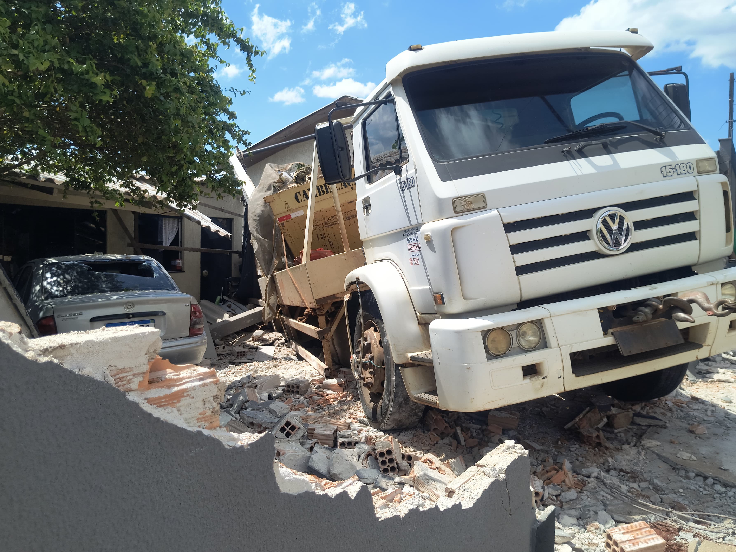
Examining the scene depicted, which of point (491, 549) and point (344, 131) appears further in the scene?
point (344, 131)

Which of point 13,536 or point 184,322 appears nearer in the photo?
point 13,536

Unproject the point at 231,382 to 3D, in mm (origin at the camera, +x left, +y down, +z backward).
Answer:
(1677, 1305, -6638)

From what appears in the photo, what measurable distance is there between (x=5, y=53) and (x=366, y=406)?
4.33 metres

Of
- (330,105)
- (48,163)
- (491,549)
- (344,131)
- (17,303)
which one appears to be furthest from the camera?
(330,105)

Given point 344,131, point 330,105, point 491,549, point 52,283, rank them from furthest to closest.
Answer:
point 330,105 → point 52,283 → point 344,131 → point 491,549

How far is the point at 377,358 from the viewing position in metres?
4.19

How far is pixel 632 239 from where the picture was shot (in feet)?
10.7

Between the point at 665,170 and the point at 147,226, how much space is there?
13.2 m

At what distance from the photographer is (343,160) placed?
3.94 metres

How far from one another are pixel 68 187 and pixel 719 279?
370 inches

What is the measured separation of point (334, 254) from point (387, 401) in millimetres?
2798

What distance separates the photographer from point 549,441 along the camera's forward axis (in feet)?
13.3

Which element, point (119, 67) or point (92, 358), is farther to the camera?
point (119, 67)

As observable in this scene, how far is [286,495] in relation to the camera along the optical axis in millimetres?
1829

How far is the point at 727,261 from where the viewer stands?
3.74 meters

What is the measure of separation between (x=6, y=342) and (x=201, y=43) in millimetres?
7742

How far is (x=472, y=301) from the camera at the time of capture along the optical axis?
10.4 feet

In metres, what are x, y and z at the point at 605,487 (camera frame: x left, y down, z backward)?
(-1.49, 1.33, -3.41)

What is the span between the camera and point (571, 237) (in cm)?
325

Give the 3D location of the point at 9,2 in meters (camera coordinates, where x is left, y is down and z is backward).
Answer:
(3.45, -2.63, -5.10)

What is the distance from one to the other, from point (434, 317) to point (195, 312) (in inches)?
145

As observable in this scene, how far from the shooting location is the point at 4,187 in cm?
969
